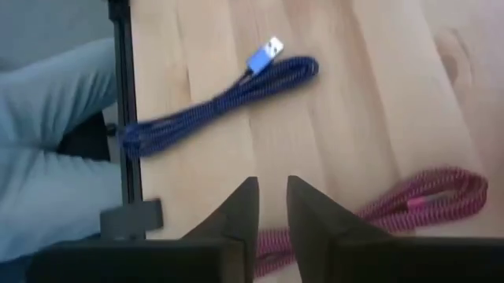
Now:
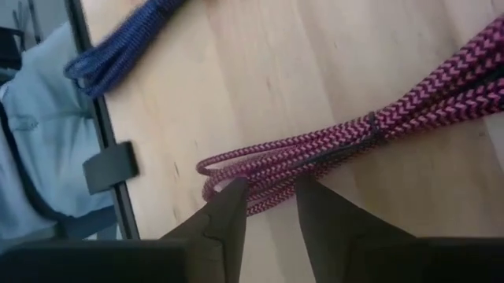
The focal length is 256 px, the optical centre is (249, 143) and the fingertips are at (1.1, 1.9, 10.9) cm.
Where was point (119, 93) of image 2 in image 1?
[156, 158]
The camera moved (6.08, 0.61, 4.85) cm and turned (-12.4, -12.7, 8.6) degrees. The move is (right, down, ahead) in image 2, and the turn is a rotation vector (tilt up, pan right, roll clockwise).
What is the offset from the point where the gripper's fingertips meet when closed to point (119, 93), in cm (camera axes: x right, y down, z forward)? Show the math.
In image 1: (156, 158)
Lens distortion: small
Without the rotation = (156, 158) rotated by (12.4, 12.7, -8.6) degrees = (215, 112)
Shift in x = 215 - 119 = 96 px
Pixels from centre = 215 - 249 = -34 px
Depth = (focal length * move right - pixels from centre * move ahead) / shift = (256 * 6.08 - (-34) * 4.85) / 96 = (1556.48 - (-164.9)) / 96 = 1721.38 / 96 = 17.9 cm
Right of the camera = (x - centre x) * depth / focal length = (119 - 249) * 17.9 / 256 = -9.1 cm
Down from the camera = (y - centre y) * depth / focal length = (93 - 143) * 17.9 / 256 = -3.5 cm
Offset = (right, down, depth) - fingertips = (-9.1, -3.5, 17.9) - (1.1, 1.9, 10.9) = (-10.2, -5.4, 7.0) cm
If I closed now, would that point be between the fingertips? no
